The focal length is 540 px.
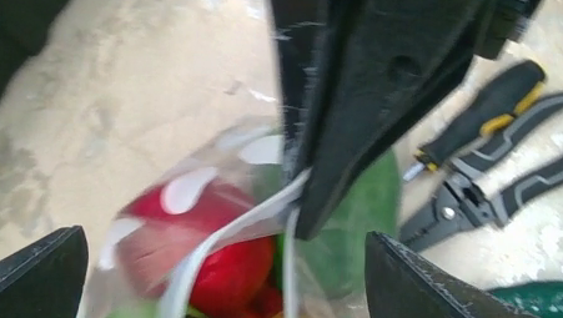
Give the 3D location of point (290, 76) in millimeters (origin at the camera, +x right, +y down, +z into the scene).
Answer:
(2, -22, 143)

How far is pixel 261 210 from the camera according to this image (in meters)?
0.157

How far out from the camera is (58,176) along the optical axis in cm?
40.0

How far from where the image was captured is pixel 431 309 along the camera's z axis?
9.7 centimetres

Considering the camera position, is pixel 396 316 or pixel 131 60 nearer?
pixel 396 316

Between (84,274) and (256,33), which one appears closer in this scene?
(84,274)

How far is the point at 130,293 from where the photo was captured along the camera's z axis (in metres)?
0.205

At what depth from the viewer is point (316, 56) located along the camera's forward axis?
0.133 metres

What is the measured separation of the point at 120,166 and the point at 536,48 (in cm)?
31.6

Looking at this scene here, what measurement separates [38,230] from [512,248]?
33.4 centimetres

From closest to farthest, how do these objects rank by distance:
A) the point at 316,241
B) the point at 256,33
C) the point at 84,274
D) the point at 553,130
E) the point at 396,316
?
1. the point at 396,316
2. the point at 84,274
3. the point at 316,241
4. the point at 553,130
5. the point at 256,33

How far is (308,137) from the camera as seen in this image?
0.494 ft

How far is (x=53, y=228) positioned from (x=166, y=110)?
12.2cm

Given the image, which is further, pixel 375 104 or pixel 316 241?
pixel 316 241

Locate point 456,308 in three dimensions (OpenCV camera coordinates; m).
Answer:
(0.030, 0.026, 0.095)

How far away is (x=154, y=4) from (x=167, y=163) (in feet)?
0.449

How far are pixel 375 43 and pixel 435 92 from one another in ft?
0.171

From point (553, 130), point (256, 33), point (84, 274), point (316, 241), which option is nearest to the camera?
point (84, 274)

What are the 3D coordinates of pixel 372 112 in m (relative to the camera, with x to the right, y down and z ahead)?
(0.022, -0.011, 0.135)

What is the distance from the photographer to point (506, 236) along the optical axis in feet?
1.194

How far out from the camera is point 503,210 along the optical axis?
1.179 feet

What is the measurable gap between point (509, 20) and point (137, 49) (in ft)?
1.101

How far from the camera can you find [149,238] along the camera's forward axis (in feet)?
0.722
